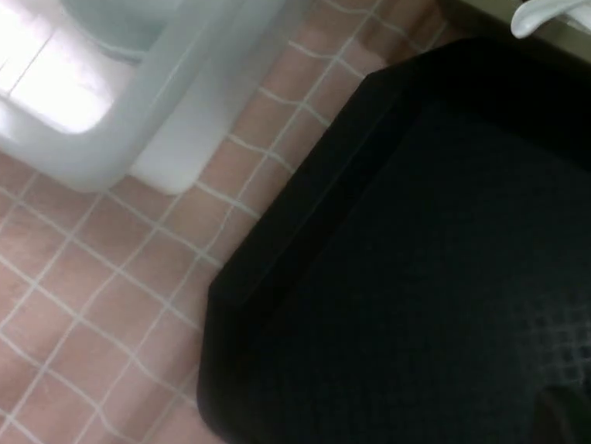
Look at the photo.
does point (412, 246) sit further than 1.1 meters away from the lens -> no
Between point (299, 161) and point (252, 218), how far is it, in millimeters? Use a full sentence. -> distance from point (252, 218) to point (299, 161) is roughly 49 millimeters
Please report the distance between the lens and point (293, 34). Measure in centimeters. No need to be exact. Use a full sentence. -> The estimated depth of point (293, 34) from the camera is 49 centimeters.
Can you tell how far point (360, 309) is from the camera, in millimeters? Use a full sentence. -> Seen from the camera, point (360, 309) lies at a depth of 430 millimeters.
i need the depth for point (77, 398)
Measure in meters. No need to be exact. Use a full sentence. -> The estimated depth of point (77, 398) from the camera is 0.45 meters.
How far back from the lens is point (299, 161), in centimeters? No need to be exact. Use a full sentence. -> The range from the camera to point (299, 161) is 46 centimeters.
